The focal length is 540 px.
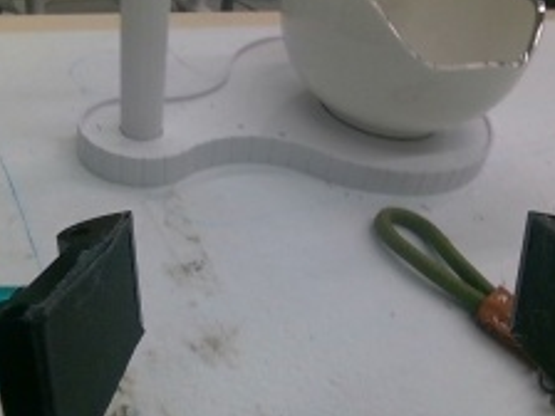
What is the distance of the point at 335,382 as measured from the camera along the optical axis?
7.37 inches

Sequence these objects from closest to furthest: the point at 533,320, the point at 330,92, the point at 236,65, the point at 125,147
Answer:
the point at 533,320
the point at 125,147
the point at 330,92
the point at 236,65

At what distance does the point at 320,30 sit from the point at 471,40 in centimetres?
10.7

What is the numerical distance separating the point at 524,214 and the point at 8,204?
0.261 metres

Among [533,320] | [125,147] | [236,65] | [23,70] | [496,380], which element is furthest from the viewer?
[236,65]

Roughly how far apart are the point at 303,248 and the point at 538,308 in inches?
5.84

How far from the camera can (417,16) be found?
13.27 inches

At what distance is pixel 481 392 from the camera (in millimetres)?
196

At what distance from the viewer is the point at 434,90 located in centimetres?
25.9

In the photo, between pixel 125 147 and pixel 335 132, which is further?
pixel 335 132

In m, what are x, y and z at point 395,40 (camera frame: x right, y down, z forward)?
(0.052, -0.074, 0.244)

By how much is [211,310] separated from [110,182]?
0.288 ft

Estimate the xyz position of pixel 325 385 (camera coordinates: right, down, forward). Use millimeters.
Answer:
(17, 62, 186)

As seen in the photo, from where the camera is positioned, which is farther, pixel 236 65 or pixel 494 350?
pixel 236 65

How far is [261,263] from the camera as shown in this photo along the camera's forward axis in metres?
0.227

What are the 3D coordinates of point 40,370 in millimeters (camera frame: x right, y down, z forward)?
(-30, 20, 66)

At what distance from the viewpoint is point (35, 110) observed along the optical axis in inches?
11.20

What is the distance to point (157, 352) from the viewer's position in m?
0.183

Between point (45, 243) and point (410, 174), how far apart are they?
0.589 ft

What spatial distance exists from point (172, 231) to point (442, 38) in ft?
0.682

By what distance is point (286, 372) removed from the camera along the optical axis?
0.187 meters

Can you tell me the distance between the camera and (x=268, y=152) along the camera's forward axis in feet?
0.932
